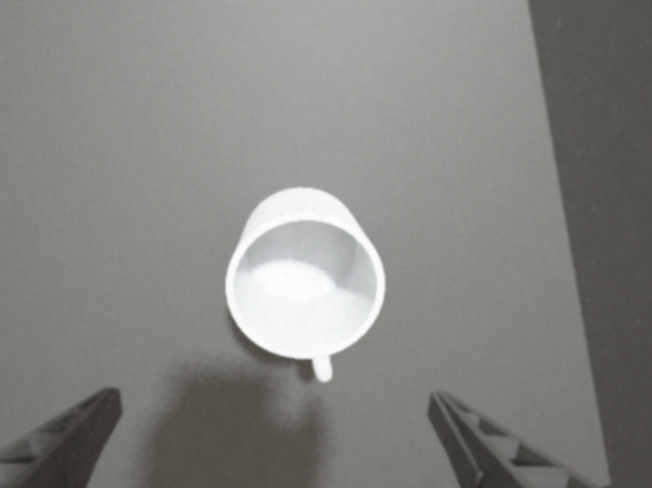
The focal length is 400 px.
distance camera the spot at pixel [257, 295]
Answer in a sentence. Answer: From the lens, the spot at pixel [257, 295] is about 11 in away.
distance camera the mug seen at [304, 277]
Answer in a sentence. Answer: From the lens, the mug seen at [304, 277] is about 12 in away.
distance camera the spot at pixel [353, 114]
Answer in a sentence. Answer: From the lens, the spot at pixel [353, 114] is about 11 in away.
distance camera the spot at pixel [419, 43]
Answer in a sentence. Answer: From the lens, the spot at pixel [419, 43] is about 10 in away.
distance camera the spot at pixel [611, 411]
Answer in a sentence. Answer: From the lens, the spot at pixel [611, 411] is about 47 in away.
